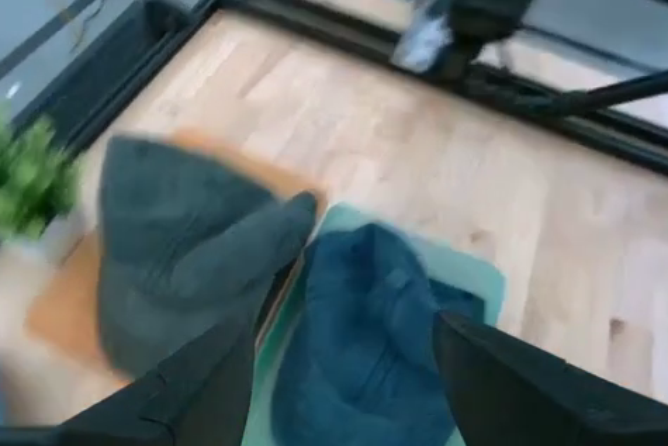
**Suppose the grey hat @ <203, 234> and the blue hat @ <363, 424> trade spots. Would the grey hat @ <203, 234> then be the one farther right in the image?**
yes

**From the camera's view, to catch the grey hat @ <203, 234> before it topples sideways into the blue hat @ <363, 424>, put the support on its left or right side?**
right

